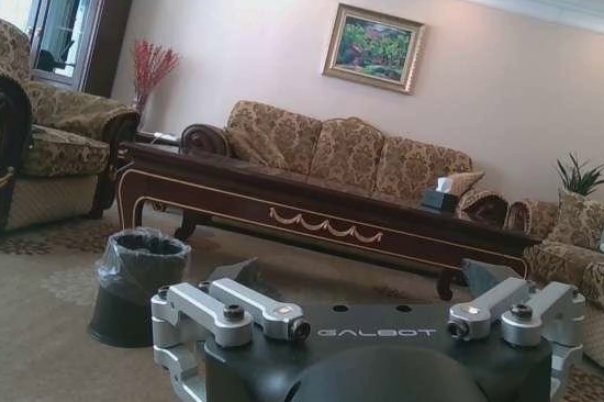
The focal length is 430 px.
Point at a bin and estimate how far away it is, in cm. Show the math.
Pixel: (135, 285)
Edges: (109, 344), (157, 230)
Size in the image = sqrt((157 - 109)^2 + (344 - 230)^2) = 124 px
Physical size ≈ 35.3 cm
Depth = focal length * physical size / size in the image = 430 * 35.3 / 124 = 122.4 cm
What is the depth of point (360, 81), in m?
3.853
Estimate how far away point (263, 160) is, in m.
3.014
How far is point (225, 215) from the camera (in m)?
1.703
